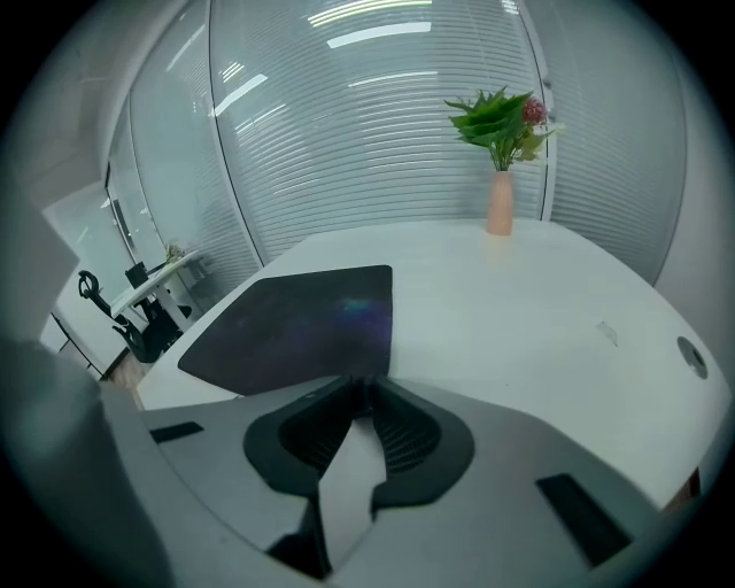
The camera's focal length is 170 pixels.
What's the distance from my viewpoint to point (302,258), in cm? about 38.2 cm
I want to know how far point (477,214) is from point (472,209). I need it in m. about 0.021 m
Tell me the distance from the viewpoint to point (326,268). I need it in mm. about 310 mm
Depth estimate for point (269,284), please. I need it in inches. about 11.5 in
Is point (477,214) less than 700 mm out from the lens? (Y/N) Y
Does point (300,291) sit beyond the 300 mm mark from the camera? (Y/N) N
